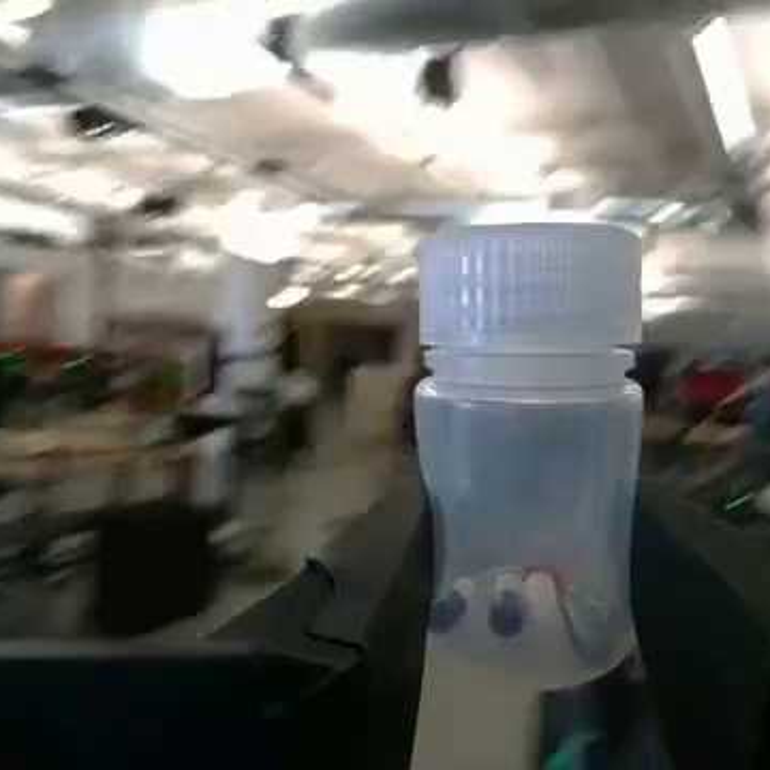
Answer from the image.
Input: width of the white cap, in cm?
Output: about 1.6 centimetres
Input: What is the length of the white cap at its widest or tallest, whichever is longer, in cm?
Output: about 3.0 centimetres
